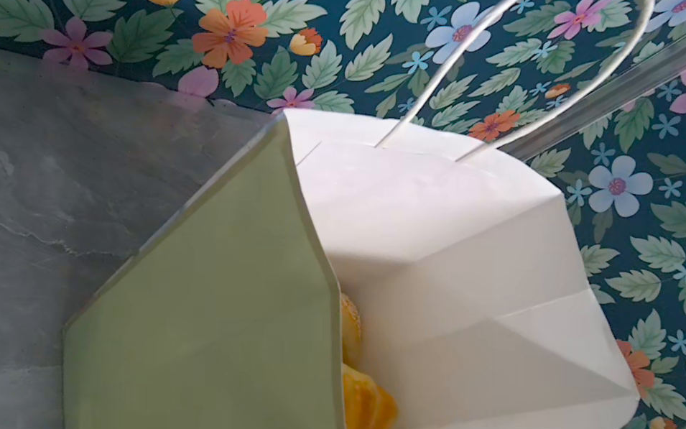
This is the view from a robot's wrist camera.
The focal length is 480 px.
Please compare pixel (169, 266) and pixel (633, 340) and say which is nearer to the camera.
=> pixel (169, 266)
Please tell me whether pixel (587, 256) or pixel (397, 2) is farther from the camera.
=> pixel (587, 256)
Give me the depth of pixel (475, 189). I need it in inches. Just the number.
=> 10.9
What depth would a depth sensor at the camera report for pixel (164, 213) (inches)? Just the number.
=> 16.4
What distance separates pixel (473, 197) from the camera (inches)? Just the number.
=> 11.2
